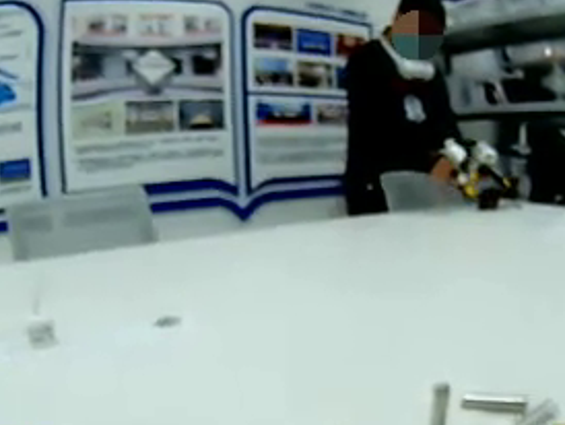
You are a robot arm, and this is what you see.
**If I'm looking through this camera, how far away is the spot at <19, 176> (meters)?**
approx. 1.879 m

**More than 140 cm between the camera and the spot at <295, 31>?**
yes

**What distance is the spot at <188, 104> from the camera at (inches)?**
approx. 89.1 in

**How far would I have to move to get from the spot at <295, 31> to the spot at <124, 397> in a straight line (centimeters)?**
approx. 251.3 cm

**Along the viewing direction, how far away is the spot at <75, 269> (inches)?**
approx. 34.1 in

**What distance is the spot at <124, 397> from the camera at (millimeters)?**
approx. 368 mm

